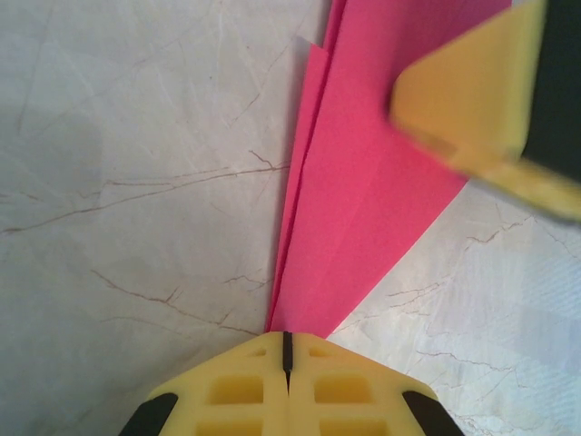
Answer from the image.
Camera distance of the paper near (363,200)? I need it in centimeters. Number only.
10.8

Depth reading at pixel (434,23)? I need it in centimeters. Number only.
11.8

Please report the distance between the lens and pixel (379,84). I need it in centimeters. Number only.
10.6

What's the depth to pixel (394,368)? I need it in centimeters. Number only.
12.8

